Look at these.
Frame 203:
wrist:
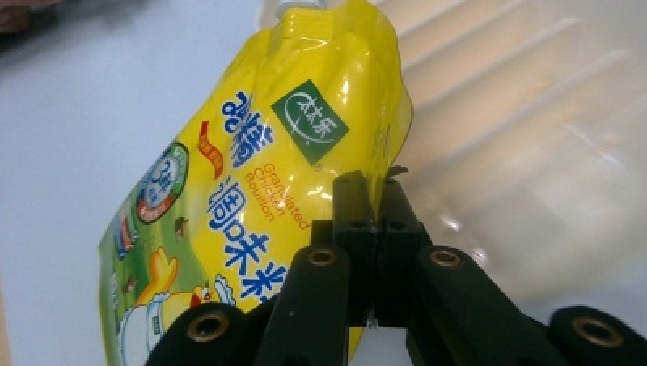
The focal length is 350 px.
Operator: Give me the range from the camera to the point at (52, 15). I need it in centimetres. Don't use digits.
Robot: thirty-six centimetres
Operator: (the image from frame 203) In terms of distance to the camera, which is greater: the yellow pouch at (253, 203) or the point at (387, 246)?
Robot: the yellow pouch at (253, 203)
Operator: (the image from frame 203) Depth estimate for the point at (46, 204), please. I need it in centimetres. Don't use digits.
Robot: twenty-five centimetres
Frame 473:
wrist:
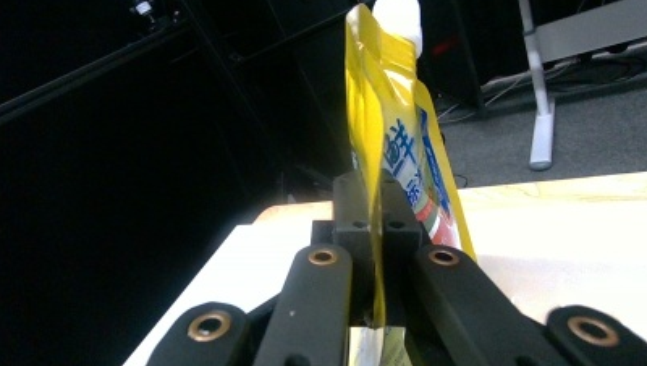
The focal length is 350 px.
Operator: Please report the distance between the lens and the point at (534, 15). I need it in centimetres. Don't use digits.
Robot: one hundred fifty-one centimetres
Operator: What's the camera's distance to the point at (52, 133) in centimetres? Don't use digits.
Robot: ninety-one centimetres
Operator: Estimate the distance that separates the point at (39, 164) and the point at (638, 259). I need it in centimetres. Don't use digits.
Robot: one hundred thirteen centimetres
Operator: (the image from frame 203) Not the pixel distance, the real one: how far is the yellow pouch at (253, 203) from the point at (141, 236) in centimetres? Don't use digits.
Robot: seven centimetres
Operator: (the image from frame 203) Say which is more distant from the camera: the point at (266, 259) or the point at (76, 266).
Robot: the point at (76, 266)
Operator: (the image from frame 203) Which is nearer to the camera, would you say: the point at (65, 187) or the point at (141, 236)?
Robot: the point at (141, 236)
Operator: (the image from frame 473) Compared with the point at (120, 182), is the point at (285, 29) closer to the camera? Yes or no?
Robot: no
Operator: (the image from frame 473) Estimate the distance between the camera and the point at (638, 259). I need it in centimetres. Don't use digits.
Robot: twenty-six centimetres
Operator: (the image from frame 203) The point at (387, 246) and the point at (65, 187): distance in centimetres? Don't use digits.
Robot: twenty-seven centimetres
